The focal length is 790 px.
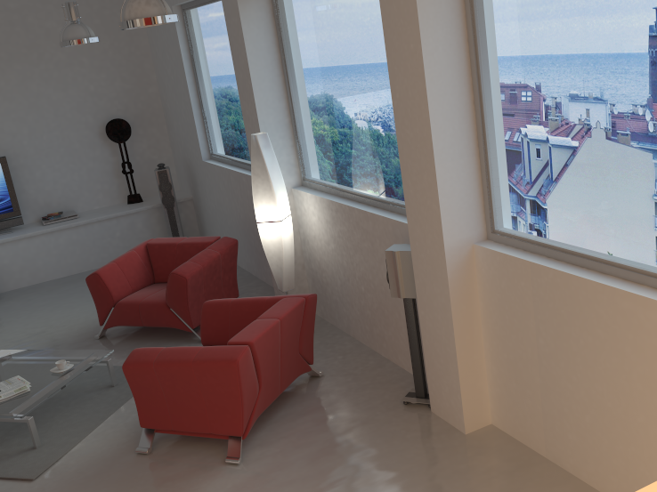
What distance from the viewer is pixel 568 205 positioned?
3.99 metres

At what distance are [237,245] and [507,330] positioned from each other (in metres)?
3.72

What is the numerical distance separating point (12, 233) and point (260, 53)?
15.7 ft

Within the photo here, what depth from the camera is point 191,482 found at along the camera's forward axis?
15.9ft

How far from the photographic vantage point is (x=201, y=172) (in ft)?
32.1

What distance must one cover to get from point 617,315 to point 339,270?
3192mm

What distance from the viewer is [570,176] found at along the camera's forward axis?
3924 mm

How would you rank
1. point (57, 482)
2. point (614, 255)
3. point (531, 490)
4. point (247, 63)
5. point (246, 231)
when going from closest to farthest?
point (614, 255), point (531, 490), point (57, 482), point (247, 63), point (246, 231)

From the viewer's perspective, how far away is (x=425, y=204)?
464 centimetres

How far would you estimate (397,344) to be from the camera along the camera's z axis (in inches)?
234

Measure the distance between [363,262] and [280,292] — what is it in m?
1.60

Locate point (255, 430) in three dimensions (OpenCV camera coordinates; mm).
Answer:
(-499, 1255, 5376)

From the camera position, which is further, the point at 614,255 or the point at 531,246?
the point at 531,246

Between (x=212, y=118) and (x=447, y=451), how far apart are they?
5.67 m

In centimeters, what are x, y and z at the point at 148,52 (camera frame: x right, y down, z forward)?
(-238, -256, 1058)

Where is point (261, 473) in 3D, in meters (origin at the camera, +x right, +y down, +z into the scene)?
(-0.41, 1.40, 4.83)

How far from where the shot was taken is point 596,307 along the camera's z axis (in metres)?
3.79

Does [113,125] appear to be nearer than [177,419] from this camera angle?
No

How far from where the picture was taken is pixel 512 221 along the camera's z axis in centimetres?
446

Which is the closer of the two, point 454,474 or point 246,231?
point 454,474

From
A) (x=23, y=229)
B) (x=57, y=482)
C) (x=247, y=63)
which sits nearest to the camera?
(x=57, y=482)

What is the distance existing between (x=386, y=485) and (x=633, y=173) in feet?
7.27

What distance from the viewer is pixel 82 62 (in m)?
10.3
